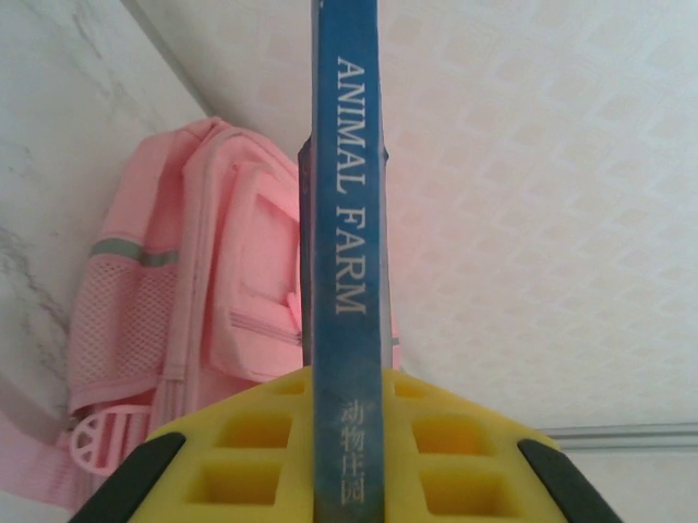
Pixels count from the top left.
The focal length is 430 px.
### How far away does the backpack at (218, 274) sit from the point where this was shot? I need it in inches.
10.5 inches

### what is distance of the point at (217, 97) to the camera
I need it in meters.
0.418 meters

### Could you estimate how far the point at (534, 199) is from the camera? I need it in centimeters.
44.3 centimeters

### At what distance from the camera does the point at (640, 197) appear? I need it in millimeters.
420 millimeters

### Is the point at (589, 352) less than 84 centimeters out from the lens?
Yes

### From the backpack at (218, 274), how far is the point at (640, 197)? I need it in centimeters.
40.8 centimeters

